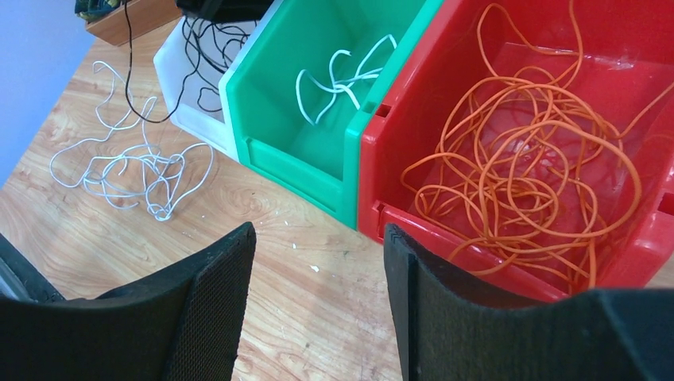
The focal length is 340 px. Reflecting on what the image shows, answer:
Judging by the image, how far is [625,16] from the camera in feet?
0.59

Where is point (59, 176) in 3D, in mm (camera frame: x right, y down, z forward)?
(-391, -17, 482)

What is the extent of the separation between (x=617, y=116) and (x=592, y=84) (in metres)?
0.03

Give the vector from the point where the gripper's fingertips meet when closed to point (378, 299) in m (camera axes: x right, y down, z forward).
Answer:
(0.034, 0.051, 0.067)

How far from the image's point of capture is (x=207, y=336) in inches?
3.56

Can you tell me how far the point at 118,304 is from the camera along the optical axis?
6.1cm

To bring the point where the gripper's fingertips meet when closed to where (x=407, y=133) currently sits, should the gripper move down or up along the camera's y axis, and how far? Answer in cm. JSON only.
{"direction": "up", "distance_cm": 4.9}

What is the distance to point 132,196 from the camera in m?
0.38

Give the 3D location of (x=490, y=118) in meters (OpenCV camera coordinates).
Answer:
(0.098, -0.043, 0.212)

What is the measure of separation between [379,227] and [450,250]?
44 millimetres

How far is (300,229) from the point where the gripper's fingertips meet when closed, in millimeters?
116

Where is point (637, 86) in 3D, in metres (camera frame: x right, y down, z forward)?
(0.171, -0.058, 0.190)

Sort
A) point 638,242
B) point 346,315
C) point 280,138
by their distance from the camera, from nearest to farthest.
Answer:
1. point 638,242
2. point 346,315
3. point 280,138

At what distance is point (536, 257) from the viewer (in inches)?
6.18

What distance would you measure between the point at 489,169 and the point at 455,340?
146 millimetres

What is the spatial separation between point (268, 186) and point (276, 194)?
0.01m

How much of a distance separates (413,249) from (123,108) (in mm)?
499

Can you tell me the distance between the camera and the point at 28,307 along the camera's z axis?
0.04 meters

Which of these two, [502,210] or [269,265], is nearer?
[502,210]

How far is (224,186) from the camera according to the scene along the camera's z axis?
0.32 m

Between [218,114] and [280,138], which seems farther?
[218,114]

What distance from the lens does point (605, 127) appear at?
0.16 m

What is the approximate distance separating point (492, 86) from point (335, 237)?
5.53 inches

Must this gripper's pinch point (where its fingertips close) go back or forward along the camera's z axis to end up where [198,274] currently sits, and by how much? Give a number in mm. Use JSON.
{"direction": "back", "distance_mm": 61}

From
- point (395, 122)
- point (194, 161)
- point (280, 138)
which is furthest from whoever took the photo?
point (194, 161)

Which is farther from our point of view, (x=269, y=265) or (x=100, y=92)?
(x=100, y=92)

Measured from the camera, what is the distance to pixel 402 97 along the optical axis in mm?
170
